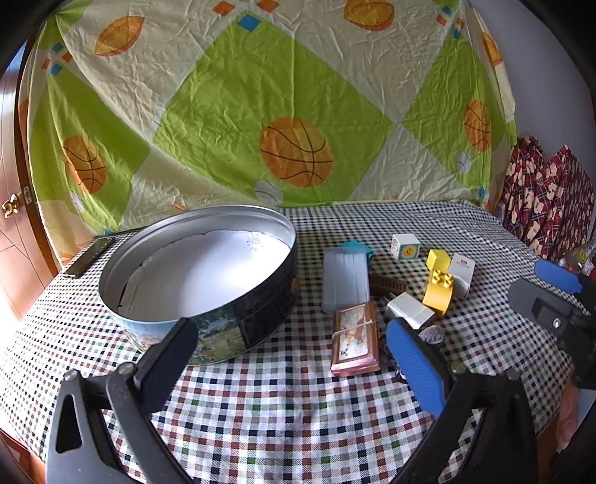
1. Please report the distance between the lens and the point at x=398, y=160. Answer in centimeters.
47.7 cm.
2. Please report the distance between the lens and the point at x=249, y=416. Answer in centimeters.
14.8 cm.
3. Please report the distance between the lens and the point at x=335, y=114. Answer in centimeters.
40.2 cm.
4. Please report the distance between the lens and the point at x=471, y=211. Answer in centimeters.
47.1 cm.
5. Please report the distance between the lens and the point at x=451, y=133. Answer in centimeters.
43.4 cm.
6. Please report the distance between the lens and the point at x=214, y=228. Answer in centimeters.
39.6 cm.
